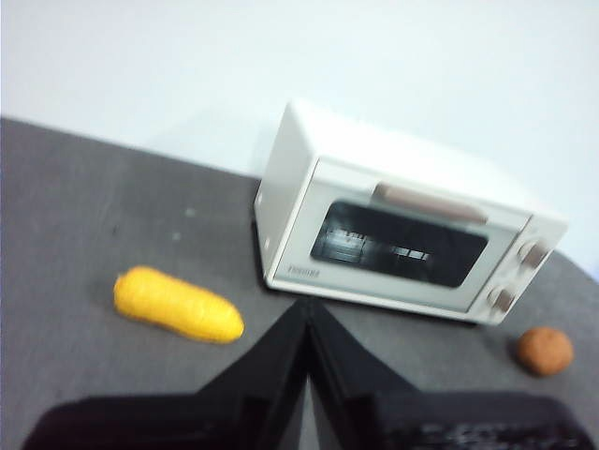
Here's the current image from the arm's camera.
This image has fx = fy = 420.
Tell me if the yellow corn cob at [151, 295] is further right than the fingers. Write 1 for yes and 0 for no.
0

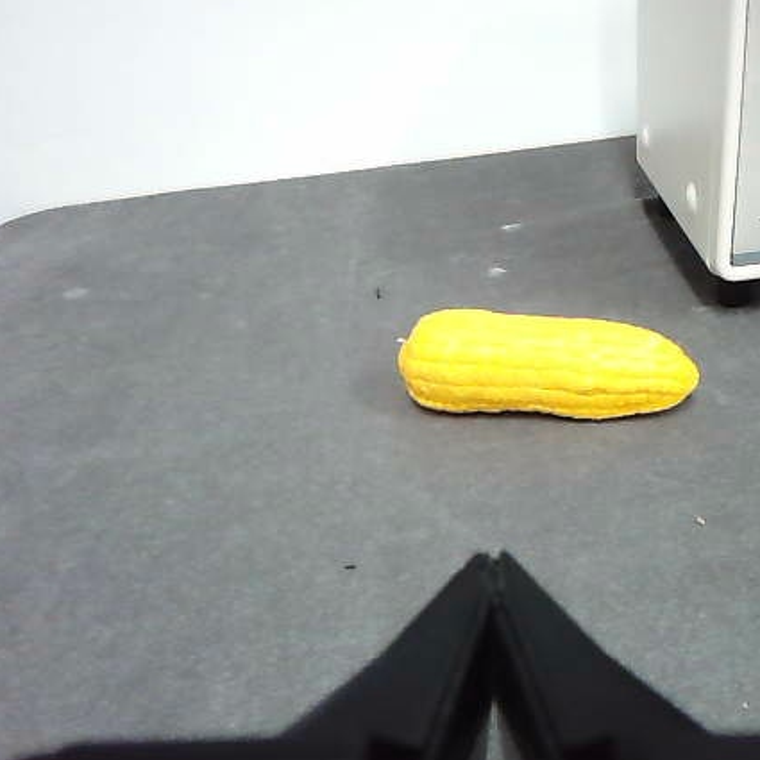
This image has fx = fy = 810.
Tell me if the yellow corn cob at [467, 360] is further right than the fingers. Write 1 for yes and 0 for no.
0

